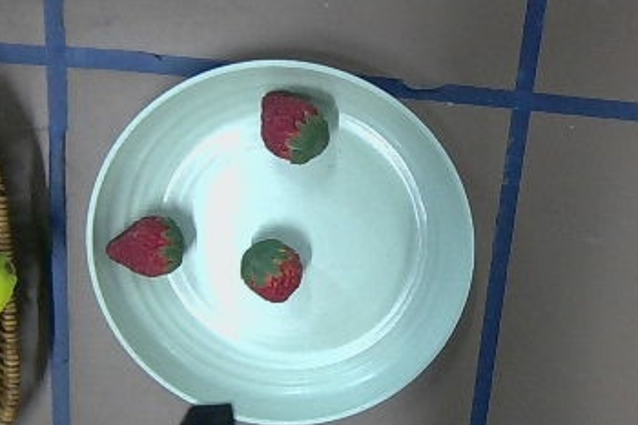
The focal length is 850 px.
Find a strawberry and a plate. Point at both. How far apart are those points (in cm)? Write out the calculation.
Strawberry: at (296, 132), depth ≈ 41.3 cm
Plate: at (372, 214), depth ≈ 45.3 cm
Difference across the image ≈ 5.3 cm
Depth difference = 45.3 - 41.3 = 4.0 cm
Straight-line distance = √(difference across the image² + depth difference²) = √(5.3² + 4.0²) = 6.6 cm
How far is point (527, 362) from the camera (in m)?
0.49
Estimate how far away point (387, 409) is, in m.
0.49
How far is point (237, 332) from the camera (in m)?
0.47
